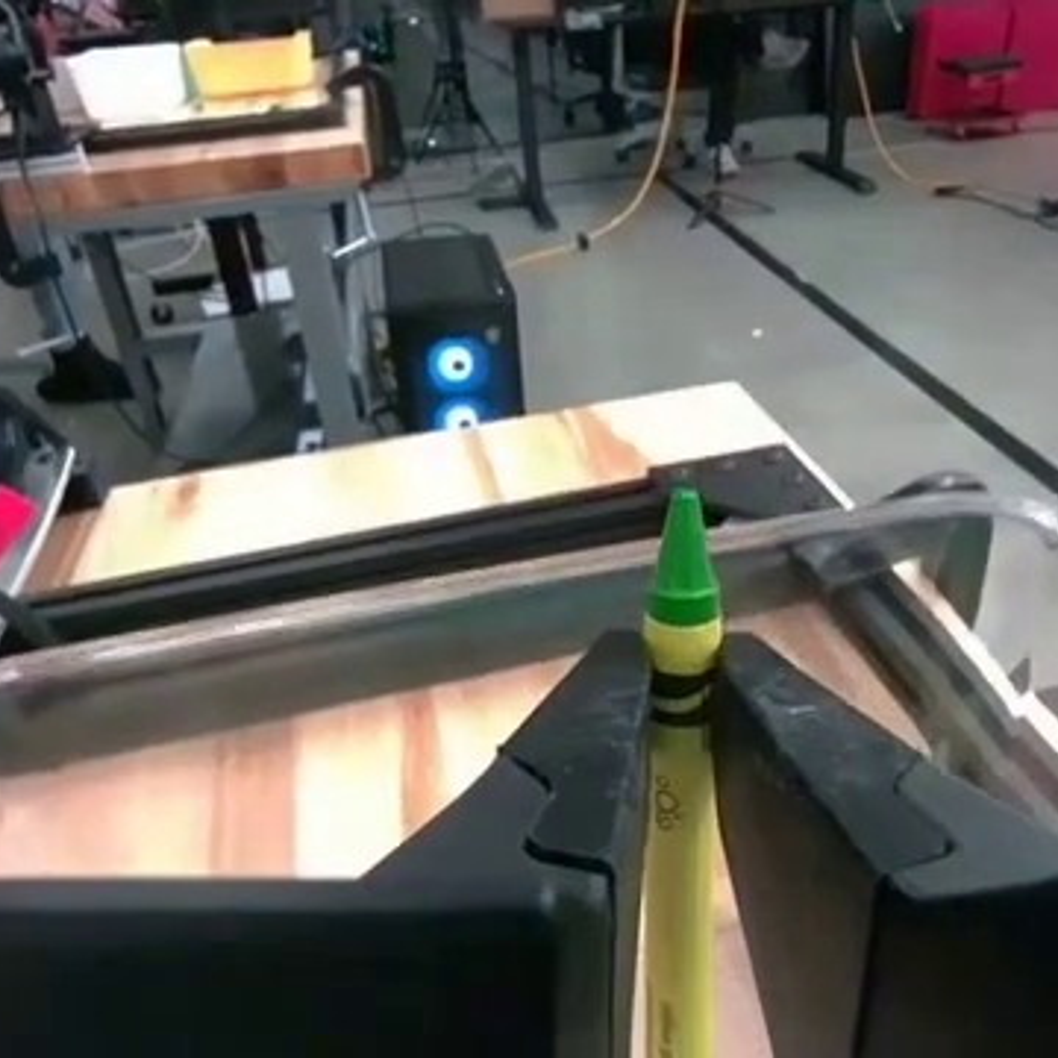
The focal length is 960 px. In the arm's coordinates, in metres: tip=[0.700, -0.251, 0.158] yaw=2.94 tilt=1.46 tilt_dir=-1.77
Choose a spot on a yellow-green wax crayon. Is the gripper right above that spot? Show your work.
Yellow-green wax crayon: pixel (674, 662)
Spot straight below the gripper: (697, 683)
Offset right in the picture ≈ -0.003 m
Offset up in the picture ≈ -0.006 m, after correcting for the viewing angle (in raw pixels, the point is above the landing spot)
Picture right, in the arm's axes = (cos(yaw), sin(yaw)) = (cos(2.94), sin(2.94)) = (-0.980, 0.200)
Picture up, in the arm's axes = (-sin(yaw), cos(yaw)) = (-0.200, -0.980)
Move = offset right × picture right + offset up × picture up = -0.003 × (-0.980, 0.200) + (-0.006) × (-0.200, -0.980) = (0.004, 0.005) m
New position = tip + move = (0.700, -0.251) + (0.004, 0.005) = (0.704, -0.246) m
Length of the move = √(0.004² + 0.005²) = 0.006 m
Lined up (within 0.02 m)? 0.006 < 0.02, so yes
